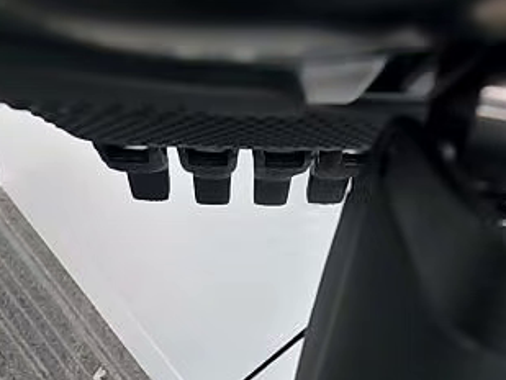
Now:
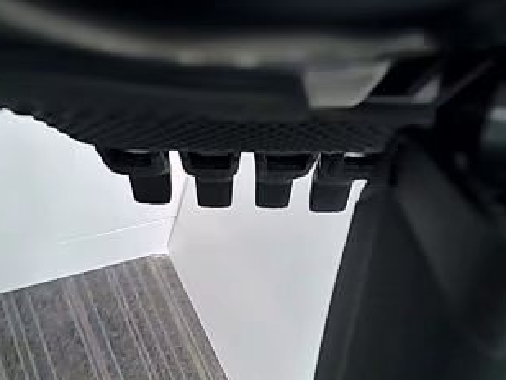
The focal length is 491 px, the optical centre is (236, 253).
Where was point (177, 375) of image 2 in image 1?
[36, 317]
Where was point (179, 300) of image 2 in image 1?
[24, 234]
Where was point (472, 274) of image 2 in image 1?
on the gripper
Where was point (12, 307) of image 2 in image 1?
out of view
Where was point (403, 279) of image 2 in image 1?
on the gripper
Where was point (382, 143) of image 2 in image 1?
on the gripper
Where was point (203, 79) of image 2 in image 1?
on the gripper
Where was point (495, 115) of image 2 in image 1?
moved
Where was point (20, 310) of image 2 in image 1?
out of view
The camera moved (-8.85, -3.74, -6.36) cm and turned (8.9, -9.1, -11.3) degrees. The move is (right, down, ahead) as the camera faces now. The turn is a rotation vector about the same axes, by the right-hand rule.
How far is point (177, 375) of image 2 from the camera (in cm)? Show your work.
Same point in image 1: (36, 317)
Lens distortion: small
Corrected for the turn = (36, 317) rotated by (-8.9, 9.1, 11.3) degrees = (102, 358)
Shift in x = 102 - 177 = -75 px
Pixels from centre = 102 - 236 = -134 px
Depth = (focal length * move right - pixels from centre * move ahead) / shift = (491 * (-8.85) - (-134) * (-6.36)) / (-75) = (-4345.35 - 852.24) / (-75) = -5197.59 / (-75) = 69.3 cm
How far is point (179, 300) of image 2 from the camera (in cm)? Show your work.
Same point in image 1: (24, 234)
Lens distortion: small
Corrected for the turn = (24, 234) rotated by (-8.9, 9.1, 11.3) degrees = (111, 277)
Shift in x = 111 - 179 = -68 px
Pixels from centre = 111 - 236 = -125 px
Depth = (focal length * move right - pixels from centre * move ahead) / shift = (491 * (-8.85) - (-125) * (-6.36)) / (-68) = (-4345.35 - 795) / (-68) = -5140.35 / (-68) = 75.6 cm
